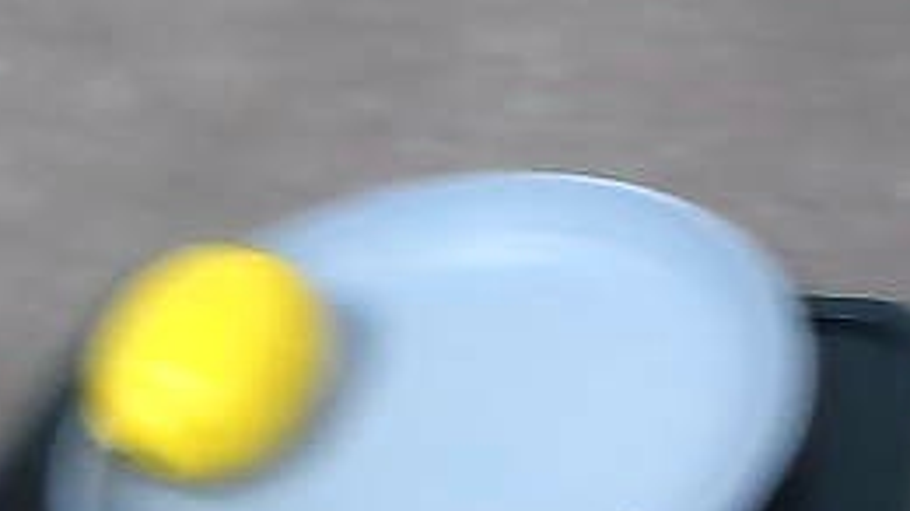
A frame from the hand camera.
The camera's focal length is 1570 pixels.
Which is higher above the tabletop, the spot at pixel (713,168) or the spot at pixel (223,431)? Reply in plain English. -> The one that's higher is the spot at pixel (223,431).
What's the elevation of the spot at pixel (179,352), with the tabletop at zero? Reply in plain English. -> Relative to the tabletop, the height of the spot at pixel (179,352) is 0.057 metres.
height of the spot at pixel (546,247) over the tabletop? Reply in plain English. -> Measured up from the tabletop, the spot at pixel (546,247) is at 0.019 metres.
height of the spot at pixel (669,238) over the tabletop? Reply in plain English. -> Relative to the tabletop, the height of the spot at pixel (669,238) is 0.030 metres.
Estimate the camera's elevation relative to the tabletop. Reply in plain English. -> The lens's height over the tabletop is 0.318 metres.
